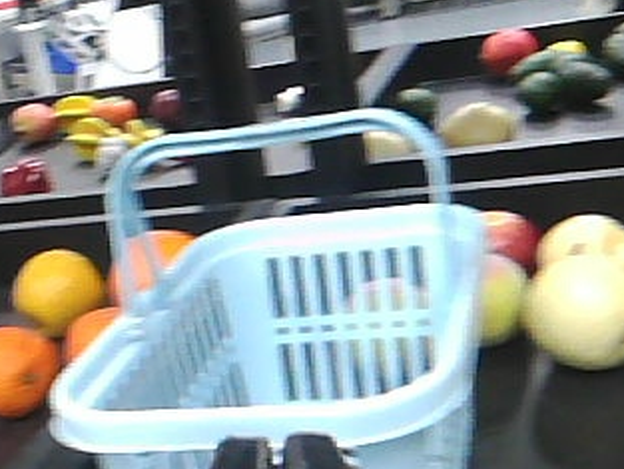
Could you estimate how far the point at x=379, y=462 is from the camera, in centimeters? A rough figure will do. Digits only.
43

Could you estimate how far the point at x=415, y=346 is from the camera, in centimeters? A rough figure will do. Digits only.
67

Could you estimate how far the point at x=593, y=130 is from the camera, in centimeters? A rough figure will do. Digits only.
129

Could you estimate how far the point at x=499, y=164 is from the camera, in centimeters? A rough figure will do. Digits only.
104

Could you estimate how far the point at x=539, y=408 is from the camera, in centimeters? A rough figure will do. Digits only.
69

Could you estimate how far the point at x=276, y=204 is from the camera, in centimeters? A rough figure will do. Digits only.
101

